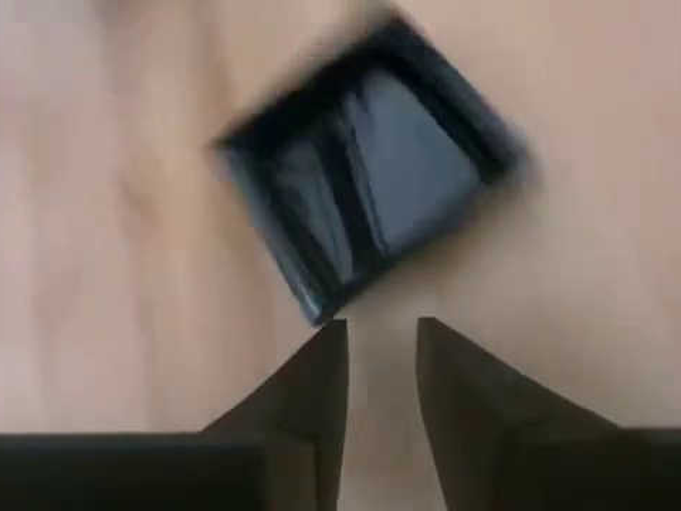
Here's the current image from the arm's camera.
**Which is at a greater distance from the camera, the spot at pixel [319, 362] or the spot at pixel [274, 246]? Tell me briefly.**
the spot at pixel [274, 246]

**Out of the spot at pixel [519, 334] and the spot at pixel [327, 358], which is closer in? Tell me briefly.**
The spot at pixel [327, 358] is closer.

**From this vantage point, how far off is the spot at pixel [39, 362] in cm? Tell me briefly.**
Estimated at 16.0 centimetres.

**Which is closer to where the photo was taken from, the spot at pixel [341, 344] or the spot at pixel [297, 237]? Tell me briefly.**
The spot at pixel [341, 344], it seems.

